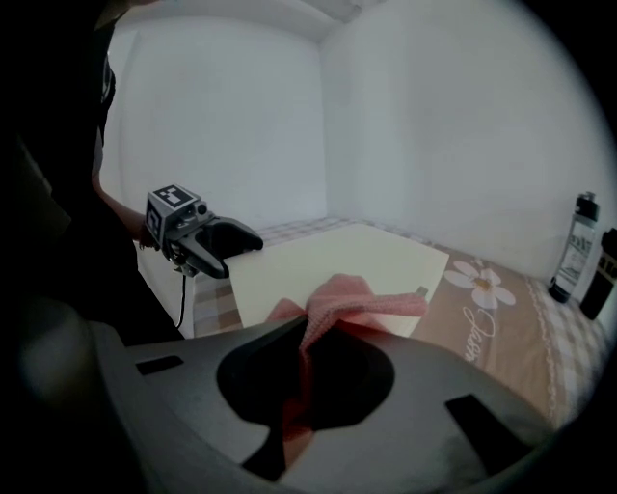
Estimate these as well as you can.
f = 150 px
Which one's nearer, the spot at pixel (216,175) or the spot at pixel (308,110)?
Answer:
the spot at pixel (216,175)
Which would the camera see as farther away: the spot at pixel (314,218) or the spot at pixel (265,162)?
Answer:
the spot at pixel (314,218)
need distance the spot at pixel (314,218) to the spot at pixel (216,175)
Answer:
around 54.4 cm
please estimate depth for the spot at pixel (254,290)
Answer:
around 15.9 cm
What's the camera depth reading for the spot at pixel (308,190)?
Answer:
around 76.1 cm
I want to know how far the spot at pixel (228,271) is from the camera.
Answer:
around 17.9 cm
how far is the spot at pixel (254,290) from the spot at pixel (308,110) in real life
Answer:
around 88.8 cm
